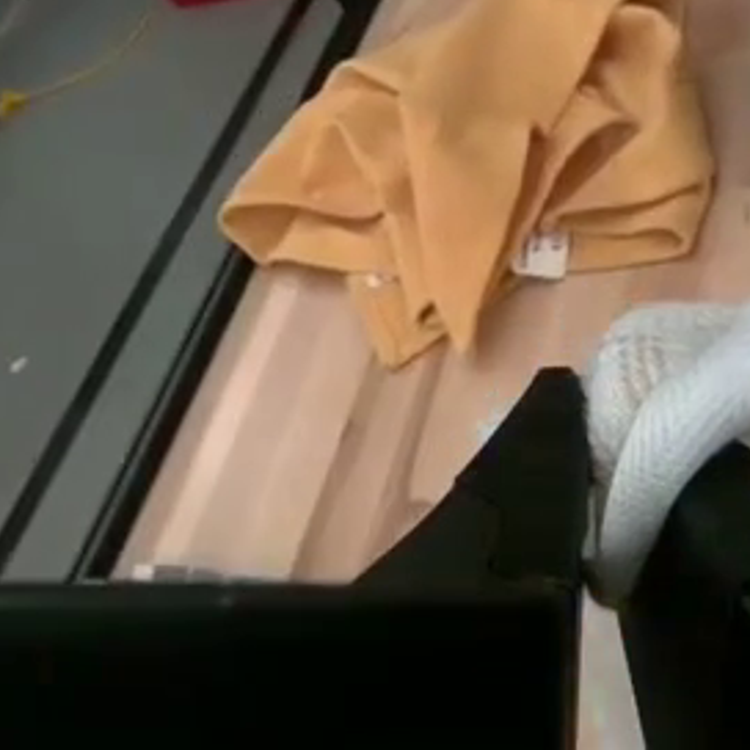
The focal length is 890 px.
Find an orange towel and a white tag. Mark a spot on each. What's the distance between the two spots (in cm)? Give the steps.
Orange towel: pixel (505, 130), depth ≈ 58.8 cm
White tag: pixel (541, 263), depth ≈ 56.6 cm
Difference in the image plane ≈ 9.0 cm
Depth difference = 58.8 - 56.6 = 2.2 cm
Distance = √(difference in the image plane² + depth difference²) = √(9.0² + 2.2²) = 9.3 cm
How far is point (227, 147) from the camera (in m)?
2.214
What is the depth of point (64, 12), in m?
3.228
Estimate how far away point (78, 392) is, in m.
1.916
